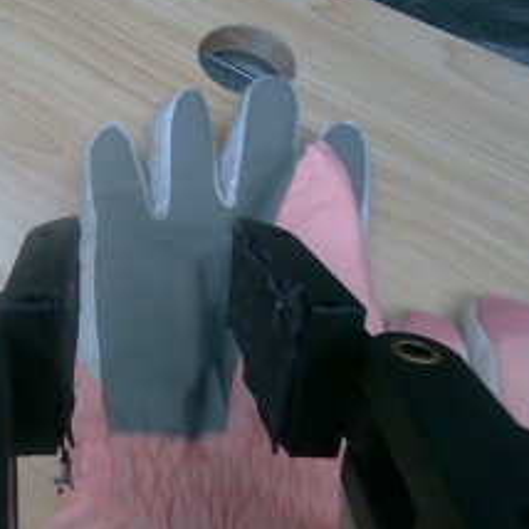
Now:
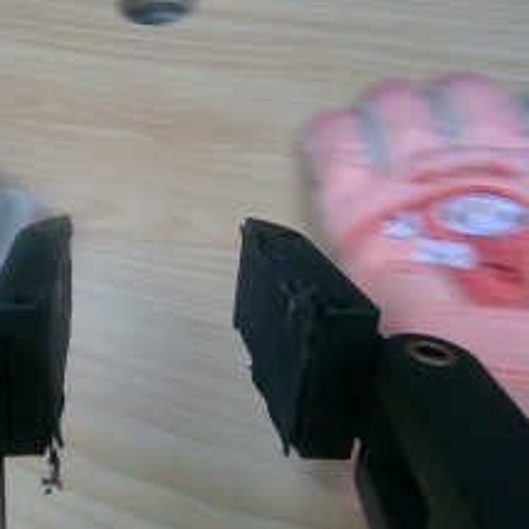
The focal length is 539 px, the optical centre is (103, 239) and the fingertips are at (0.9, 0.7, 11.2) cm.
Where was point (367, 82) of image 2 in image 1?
[477, 279]
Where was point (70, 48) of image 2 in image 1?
[121, 85]
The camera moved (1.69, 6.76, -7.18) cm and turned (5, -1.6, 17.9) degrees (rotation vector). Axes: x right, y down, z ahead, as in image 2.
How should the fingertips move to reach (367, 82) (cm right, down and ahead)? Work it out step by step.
Same point in image 1: (477, 279)
Lens distortion: small
With the camera's turn undone = (477, 279) rotated by (-5, 1.6, -17.9) degrees = (501, 205)
Shift in x = 501 − 367 = 134 px
Pixels from centre = 501 − 103 = 398 px
Depth = (focal length × move right − pixels from centre × move ahead) / shift = (539 × 1.69 − 398 × (-7.18)) / 134 = (910.91 − (-2857.64)) / 134 = 3768.55 / 134 = 28.1 cm
Right of the camera = (x − centre x) × depth / focal length = (367 − 103) × 28.1 / 539 = 13.8 cm
Down from the camera = (y − centre y) × depth / focal length = (82 − 239) × 28.1 / 539 = -8.2 cm
From the fingertips = (right, down, depth) − fingertips = (13.8, -8.2, 28.1) − (0.9, 0.7, 11.2) = (12.9, -8.9, 16.9) cm
Between the fingers? no
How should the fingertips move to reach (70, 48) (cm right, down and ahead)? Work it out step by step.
Same point in image 1: (121, 85)
Lens distortion: small
With the camera's turn undone = (121, 85) rotated by (-5, 1.6, -17.9) degrees = (95, 134)
Shift in y = 134 − 48 = 86 px
Pixels from centre = 134 − 239 = -105 px
Depth = (focal length × move down − pixels from centre × move ahead) / shift = (539 × 6.76 − (-105) × (-7.18)) / 86 = (3643.64 − 753.9) / 86 = 2889.74 / 86 = 33.6 cm
Right of the camera = (x − centre x) × depth / focal length = (70 − 103) × 33.6 / 539 = -2.1 cm
Down from the camera = (y − centre y) × depth / focal length = (48 − 239) × 33.6 / 539 = -11.9 cm
From the fingertips = (right, down, depth) − fingertips = (-2.1, -11.9, 33.6) − (0.9, 0.7, 11.2) = (-3.0, -12.6, 22.4) cm
Between the fingers? no
